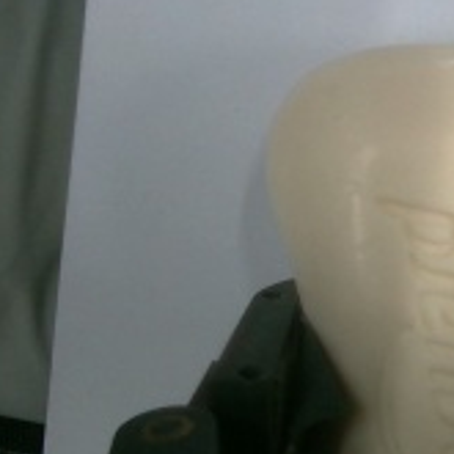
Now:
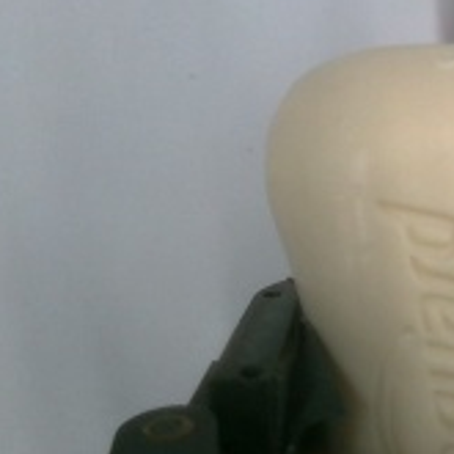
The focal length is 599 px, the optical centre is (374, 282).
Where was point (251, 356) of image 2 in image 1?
on the gripper
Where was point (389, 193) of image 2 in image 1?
moved
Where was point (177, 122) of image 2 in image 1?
out of view
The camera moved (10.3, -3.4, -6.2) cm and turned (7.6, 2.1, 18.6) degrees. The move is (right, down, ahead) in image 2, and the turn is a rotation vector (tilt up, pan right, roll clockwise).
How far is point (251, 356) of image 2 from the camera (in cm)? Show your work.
In image 1: it moves with the camera, so can't triangulate
Depth by eye: about 7.7 cm
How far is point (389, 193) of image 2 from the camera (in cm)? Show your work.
In image 1: it moved, so can't triangulate
Depth by eye: about 7.6 cm
